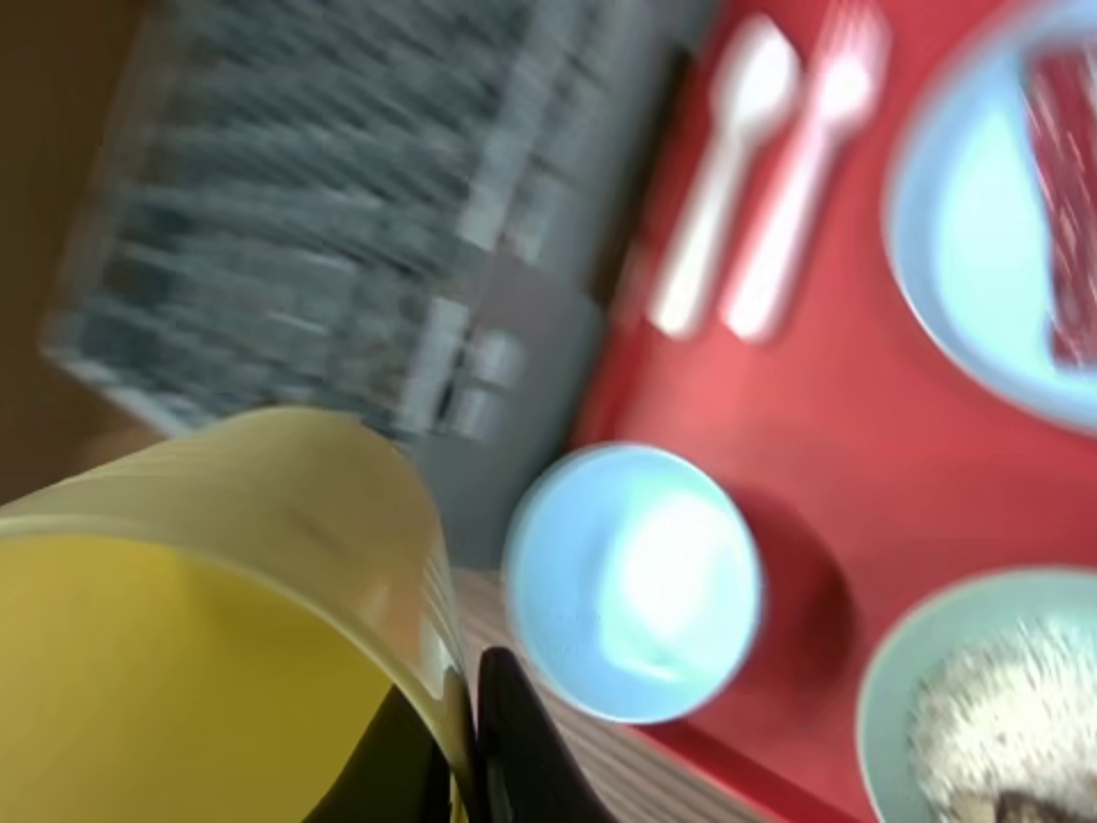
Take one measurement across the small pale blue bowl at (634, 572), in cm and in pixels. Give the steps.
Actual size ≈ 11.9 cm
Opposite edges: (634, 446), (634, 723)
Apparent size = 723 − 446 = 277 px
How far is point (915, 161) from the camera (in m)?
0.313
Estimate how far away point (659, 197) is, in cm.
39.9
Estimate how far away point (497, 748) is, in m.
0.067
